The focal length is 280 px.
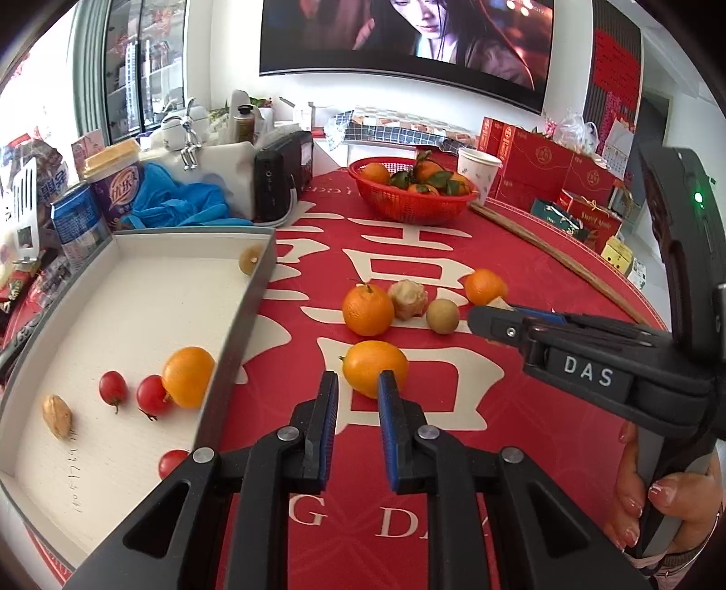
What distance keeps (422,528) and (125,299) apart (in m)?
0.291

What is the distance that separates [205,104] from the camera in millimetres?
1359

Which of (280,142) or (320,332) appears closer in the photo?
(320,332)

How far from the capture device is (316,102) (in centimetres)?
143.7

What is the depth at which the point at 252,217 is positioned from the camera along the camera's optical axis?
296mm

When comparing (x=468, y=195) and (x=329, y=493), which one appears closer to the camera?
(x=329, y=493)

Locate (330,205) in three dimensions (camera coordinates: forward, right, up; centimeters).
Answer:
(34.5, -3.4, 13.6)

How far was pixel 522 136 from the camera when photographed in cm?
98.4

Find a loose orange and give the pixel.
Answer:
(375,369)

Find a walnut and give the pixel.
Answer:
(57, 414)

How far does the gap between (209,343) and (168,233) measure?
138mm

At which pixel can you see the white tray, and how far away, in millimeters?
(254, 291), 189 millimeters

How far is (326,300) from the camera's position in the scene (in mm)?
219

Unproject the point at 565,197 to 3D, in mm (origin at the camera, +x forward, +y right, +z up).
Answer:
(1062, 1087, 589)

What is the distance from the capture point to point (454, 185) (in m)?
0.299

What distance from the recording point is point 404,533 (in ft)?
0.345

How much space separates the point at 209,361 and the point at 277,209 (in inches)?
8.04

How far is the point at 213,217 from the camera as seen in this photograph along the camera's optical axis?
248 millimetres

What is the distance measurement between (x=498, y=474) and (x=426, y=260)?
23.1cm

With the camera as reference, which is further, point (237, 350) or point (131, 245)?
point (131, 245)
